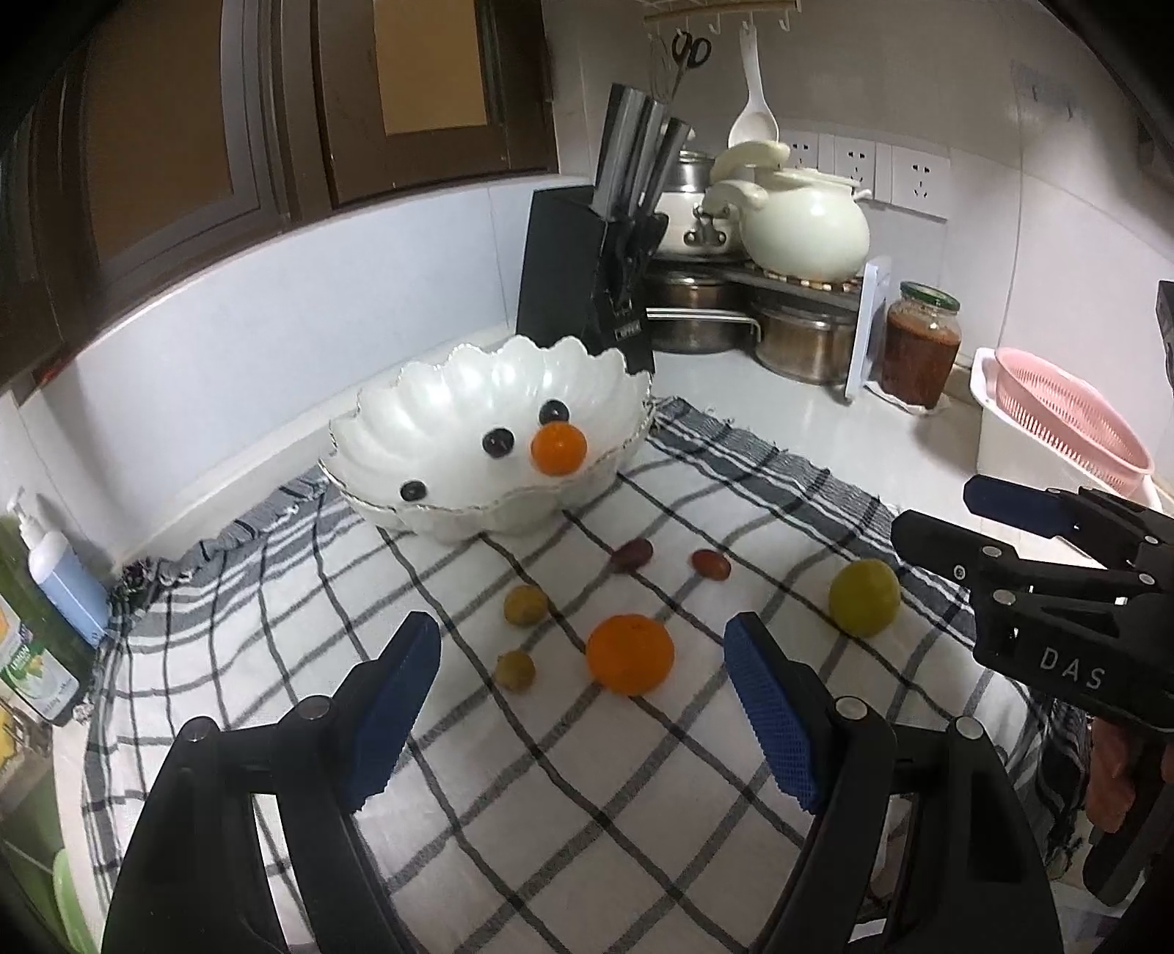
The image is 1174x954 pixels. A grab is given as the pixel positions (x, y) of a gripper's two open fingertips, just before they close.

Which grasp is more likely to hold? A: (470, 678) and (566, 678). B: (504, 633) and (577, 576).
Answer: A

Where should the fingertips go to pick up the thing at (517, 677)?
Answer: [[481, 689], [552, 662]]

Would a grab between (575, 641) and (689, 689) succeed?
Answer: Yes

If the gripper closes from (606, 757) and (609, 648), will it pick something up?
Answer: No

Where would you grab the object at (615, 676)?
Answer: [[569, 665], [691, 664]]

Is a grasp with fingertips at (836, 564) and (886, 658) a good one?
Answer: Yes

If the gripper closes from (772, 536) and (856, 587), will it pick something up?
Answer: No

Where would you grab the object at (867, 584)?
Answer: [[815, 581], [901, 636]]

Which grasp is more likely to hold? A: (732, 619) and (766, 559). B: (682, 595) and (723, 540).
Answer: B

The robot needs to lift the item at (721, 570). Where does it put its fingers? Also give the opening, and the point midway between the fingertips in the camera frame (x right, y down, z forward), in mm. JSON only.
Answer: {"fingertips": [[688, 586], [729, 552]], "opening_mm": 43, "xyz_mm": [86, 47, 294]}

